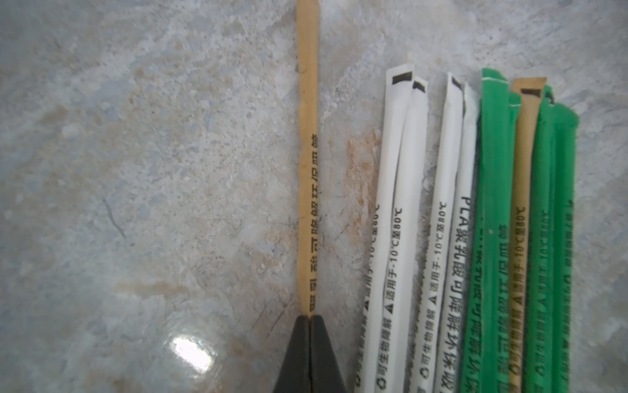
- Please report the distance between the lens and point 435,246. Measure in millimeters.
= 104
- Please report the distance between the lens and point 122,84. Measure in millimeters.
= 108
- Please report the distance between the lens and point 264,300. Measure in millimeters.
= 99
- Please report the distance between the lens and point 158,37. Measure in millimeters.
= 114
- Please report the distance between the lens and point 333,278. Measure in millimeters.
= 103
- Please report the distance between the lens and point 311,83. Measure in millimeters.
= 113
